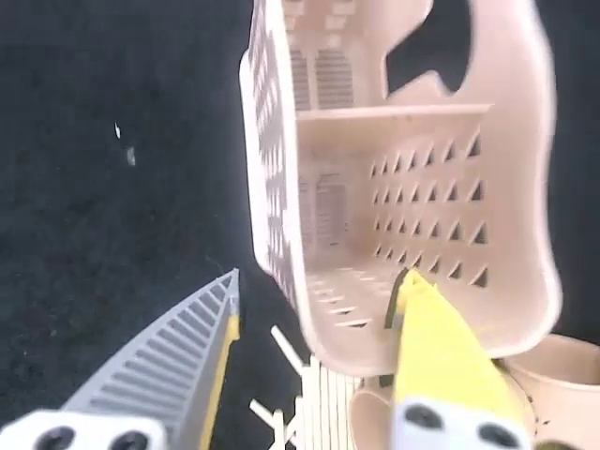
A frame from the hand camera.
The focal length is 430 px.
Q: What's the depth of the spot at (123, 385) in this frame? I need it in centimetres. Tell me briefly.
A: The spot at (123, 385) appears at a camera distance of 8.4 cm.
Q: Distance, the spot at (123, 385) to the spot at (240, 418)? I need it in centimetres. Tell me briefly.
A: The straight-line distance between the spot at (123, 385) and the spot at (240, 418) is 20.3 cm.
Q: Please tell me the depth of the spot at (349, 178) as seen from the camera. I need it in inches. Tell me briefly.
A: The spot at (349, 178) appears at a camera distance of 9.4 in.
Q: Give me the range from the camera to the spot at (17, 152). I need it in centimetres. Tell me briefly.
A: In camera coordinates, the spot at (17, 152) has a depth of 25.0 cm.
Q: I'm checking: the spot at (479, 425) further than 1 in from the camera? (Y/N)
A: Y.
